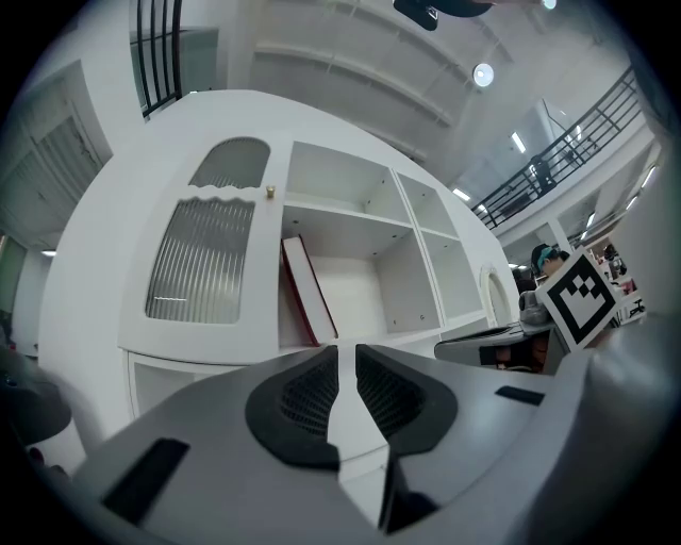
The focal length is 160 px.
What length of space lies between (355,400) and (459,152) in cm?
545.0

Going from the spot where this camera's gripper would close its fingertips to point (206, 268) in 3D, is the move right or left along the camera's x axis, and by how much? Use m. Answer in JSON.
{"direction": "left", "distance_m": 0.243}

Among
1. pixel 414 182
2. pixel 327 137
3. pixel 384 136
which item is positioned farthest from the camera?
pixel 384 136

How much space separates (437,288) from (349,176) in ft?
1.790

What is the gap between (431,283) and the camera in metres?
0.413

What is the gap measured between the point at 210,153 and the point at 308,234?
1.226 ft

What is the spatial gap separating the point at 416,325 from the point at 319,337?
300 mm

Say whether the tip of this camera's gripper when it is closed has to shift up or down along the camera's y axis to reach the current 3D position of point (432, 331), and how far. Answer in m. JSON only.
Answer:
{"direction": "down", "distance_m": 0.103}

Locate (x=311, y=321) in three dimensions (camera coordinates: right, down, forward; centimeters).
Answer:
(-6.8, 11.3, 33.2)

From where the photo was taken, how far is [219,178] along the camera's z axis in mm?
296

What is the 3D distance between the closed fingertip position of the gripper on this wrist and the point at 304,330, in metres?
0.402

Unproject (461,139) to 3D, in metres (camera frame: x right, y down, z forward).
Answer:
(3.051, -3.344, 2.883)

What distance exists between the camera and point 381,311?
59.8 cm

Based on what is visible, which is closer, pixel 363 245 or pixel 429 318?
pixel 429 318

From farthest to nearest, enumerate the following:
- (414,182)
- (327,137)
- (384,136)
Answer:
(384,136)
(327,137)
(414,182)

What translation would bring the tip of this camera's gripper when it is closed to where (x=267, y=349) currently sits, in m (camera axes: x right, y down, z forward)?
(-0.121, 0.068, 0.105)

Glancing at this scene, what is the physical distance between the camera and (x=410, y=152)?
143.79 inches

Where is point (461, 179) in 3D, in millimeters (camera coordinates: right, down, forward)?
(3425, -2612, 3659)

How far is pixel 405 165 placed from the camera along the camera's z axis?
4.274ft

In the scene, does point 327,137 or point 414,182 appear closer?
point 414,182

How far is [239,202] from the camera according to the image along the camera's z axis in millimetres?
290

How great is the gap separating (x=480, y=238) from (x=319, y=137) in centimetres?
176.5

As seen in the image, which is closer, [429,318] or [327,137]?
[429,318]

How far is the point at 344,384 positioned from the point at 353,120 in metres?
4.538

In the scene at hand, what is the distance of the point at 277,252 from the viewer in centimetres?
27.9

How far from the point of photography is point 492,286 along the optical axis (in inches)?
41.91

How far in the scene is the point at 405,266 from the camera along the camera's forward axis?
50.7cm
